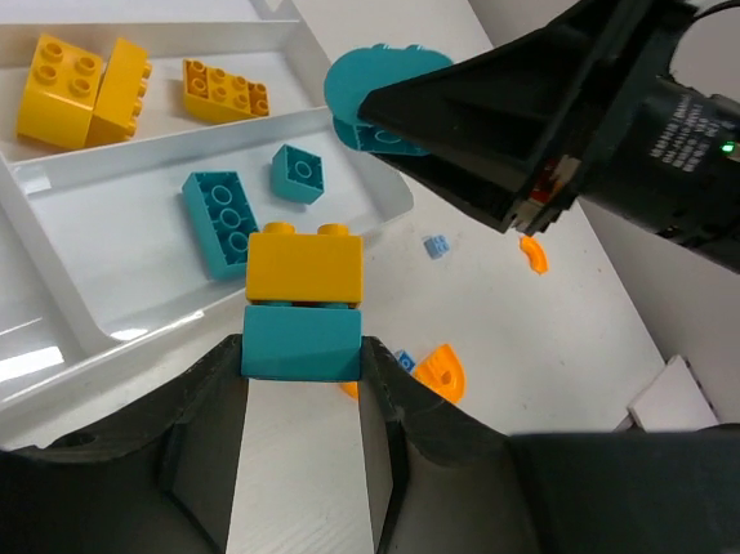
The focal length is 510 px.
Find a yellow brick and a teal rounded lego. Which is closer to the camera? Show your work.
Yellow brick: at (292, 266), depth ~ 14.1 cm
Teal rounded lego: at (362, 71), depth ~ 23.3 cm
Depths: 14.1 < 23.3
Closer to the camera: yellow brick
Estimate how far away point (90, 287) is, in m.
0.265
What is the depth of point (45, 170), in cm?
25.2
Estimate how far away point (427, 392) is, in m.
0.100
